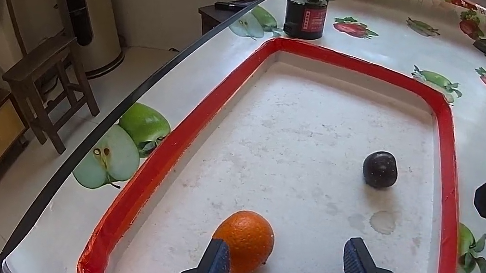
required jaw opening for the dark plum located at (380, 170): 27 mm
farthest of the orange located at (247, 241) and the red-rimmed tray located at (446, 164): the red-rimmed tray
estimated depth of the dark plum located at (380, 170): 200 mm
